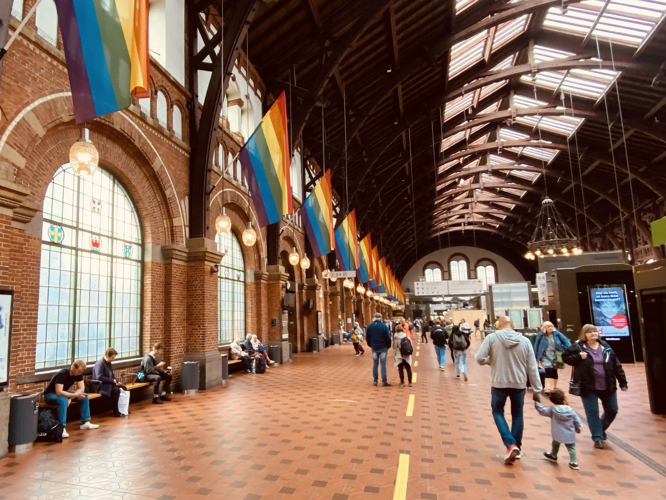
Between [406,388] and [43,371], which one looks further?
[406,388]

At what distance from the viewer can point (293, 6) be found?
13.6 m

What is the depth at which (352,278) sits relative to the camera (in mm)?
22951

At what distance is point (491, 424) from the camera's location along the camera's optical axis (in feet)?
23.4

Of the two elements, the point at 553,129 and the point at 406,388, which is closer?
the point at 406,388

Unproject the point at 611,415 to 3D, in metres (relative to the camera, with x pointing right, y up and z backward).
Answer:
(3.54, -2.16, -6.17)

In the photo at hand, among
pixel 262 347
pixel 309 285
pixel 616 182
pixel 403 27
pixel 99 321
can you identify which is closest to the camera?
pixel 99 321

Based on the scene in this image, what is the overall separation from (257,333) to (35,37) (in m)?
11.6

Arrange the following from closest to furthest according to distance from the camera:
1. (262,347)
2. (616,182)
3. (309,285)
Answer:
(262,347) → (309,285) → (616,182)

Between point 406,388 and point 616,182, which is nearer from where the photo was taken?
point 406,388

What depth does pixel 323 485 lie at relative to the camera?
172 inches

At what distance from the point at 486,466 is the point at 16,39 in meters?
8.59

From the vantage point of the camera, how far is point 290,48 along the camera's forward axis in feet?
50.4

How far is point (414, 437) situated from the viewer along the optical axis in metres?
6.29

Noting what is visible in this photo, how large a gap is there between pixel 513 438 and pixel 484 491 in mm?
1186

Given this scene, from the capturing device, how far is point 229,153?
13.4m

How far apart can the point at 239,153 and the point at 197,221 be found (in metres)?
3.40

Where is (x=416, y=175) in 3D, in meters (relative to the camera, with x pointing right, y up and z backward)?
(6.24, 5.82, -36.06)

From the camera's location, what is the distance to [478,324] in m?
38.5

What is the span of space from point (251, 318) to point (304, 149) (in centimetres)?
978

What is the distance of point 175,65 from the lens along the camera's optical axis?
10455 mm

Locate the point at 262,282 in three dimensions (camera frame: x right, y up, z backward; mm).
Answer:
(-2742, -1248, -16035)

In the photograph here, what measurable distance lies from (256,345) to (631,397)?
31.0 ft
